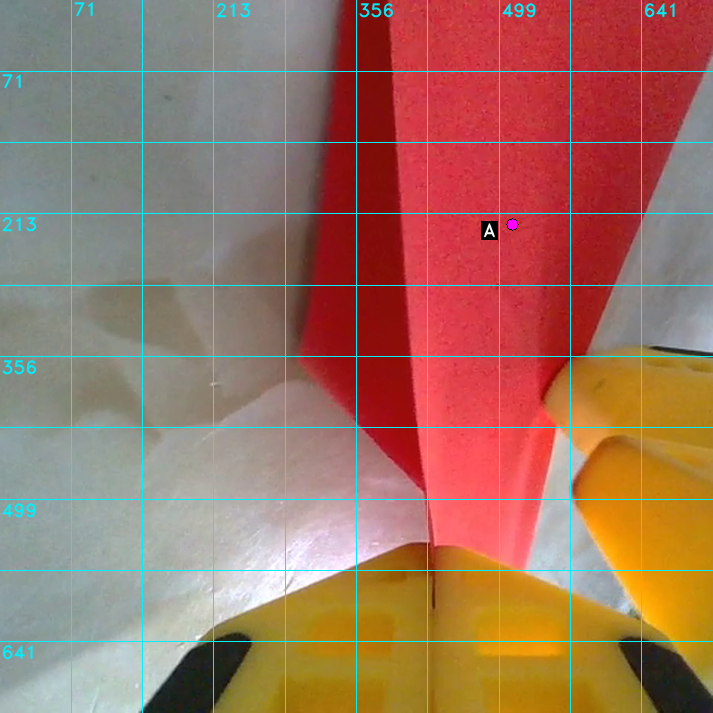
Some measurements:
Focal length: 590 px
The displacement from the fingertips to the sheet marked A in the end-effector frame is 1cm right, 5cm up and 4cm forward.
